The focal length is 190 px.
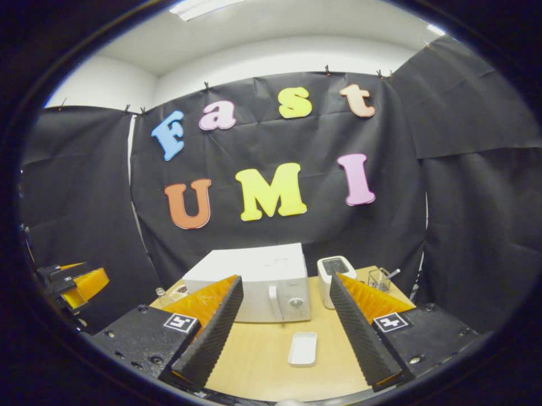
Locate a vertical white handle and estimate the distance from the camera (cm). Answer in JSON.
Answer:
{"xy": [273, 302], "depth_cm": 45.6}

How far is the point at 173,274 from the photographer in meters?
0.936

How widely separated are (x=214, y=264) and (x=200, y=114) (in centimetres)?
98.0

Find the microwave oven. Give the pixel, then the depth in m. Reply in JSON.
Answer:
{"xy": [256, 285], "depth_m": 0.483}

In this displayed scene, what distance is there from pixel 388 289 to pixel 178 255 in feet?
3.596

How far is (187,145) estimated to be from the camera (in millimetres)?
943

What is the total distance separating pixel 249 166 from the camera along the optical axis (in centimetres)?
98.4

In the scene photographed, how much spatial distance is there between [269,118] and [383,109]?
0.727 meters

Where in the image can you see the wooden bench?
[267, 361]

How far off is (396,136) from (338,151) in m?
0.418

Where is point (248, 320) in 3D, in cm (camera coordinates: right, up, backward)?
(-8.7, -47.5, -51.6)

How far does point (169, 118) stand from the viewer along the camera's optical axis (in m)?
0.890

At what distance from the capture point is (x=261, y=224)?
3.247ft

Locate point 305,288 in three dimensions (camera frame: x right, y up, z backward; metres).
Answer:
(0.098, -0.288, -0.470)

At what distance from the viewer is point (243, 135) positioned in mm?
955

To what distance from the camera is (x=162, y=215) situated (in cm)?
89.8

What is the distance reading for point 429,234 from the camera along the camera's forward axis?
782 mm

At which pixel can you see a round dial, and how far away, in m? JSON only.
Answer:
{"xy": [296, 303], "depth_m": 0.471}

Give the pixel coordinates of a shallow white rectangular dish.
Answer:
(303, 348)
